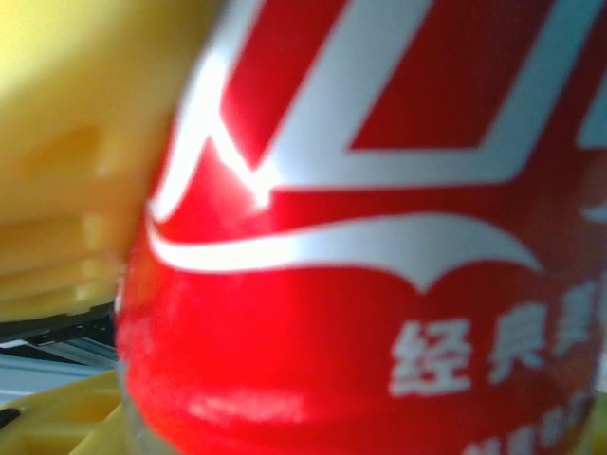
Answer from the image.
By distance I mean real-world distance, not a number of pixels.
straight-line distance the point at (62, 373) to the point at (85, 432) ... 0.377 meters
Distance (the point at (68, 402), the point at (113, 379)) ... 0.008 meters
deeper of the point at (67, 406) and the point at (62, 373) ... the point at (62, 373)
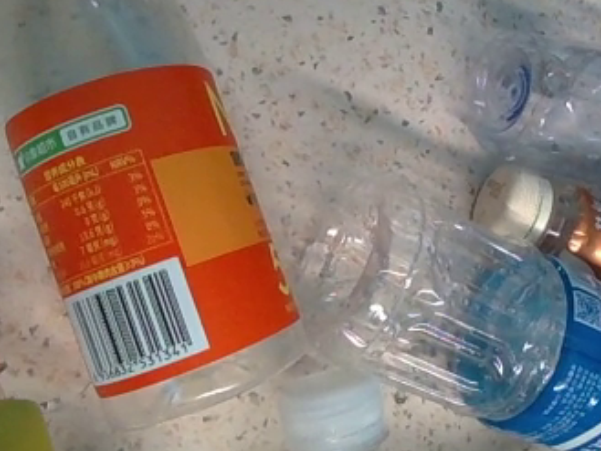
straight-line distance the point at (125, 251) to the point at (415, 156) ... 0.133 meters
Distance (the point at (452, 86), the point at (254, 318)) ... 0.144 meters
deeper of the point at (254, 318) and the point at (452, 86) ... the point at (452, 86)
